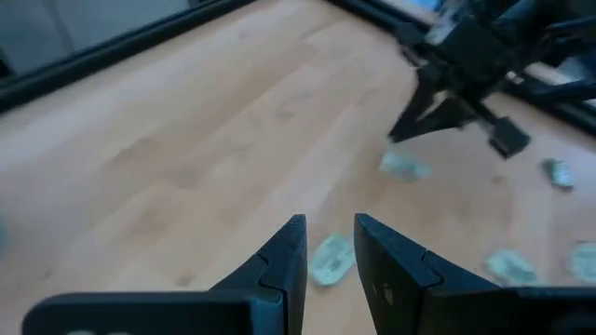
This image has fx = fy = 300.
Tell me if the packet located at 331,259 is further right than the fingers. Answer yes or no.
yes
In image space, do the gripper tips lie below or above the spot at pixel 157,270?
above
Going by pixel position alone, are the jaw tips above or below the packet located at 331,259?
above
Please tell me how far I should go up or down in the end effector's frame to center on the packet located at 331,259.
down 10.7 cm
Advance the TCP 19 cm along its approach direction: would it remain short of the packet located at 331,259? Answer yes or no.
no
